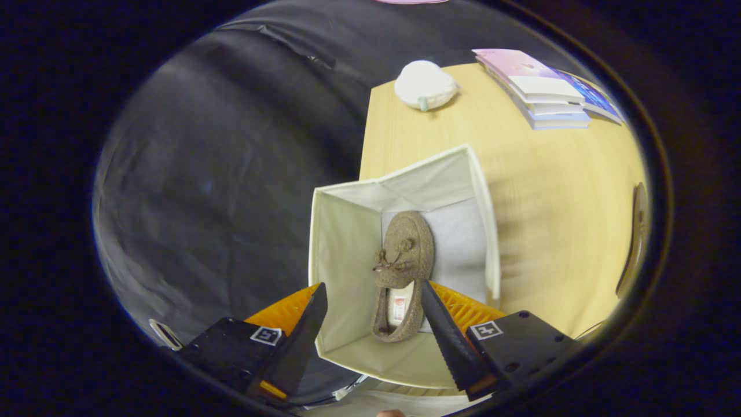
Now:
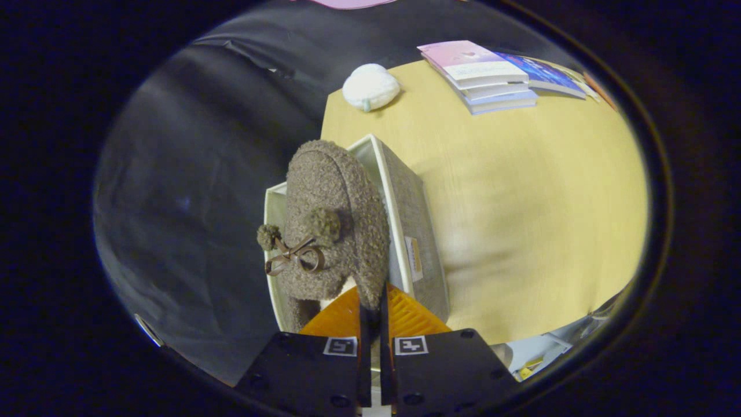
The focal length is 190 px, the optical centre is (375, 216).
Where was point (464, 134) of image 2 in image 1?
[524, 148]
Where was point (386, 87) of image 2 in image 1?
[446, 87]
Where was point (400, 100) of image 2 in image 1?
[456, 103]
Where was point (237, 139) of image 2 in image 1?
[273, 126]
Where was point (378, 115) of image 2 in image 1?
[432, 116]
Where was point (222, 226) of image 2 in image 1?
[251, 221]
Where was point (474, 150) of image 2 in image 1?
[533, 166]
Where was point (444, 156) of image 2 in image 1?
[505, 169]
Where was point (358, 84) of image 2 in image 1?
[414, 81]
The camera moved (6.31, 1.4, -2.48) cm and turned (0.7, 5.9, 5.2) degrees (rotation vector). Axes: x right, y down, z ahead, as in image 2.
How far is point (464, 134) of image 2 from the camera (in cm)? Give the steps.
Same point in image 1: (524, 148)
Lens distortion: too large to triangulate
Estimated depth: about 29.5 cm
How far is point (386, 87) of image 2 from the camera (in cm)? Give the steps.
Same point in image 1: (446, 87)
Lens distortion: too large to triangulate
Estimated depth: about 33.0 cm
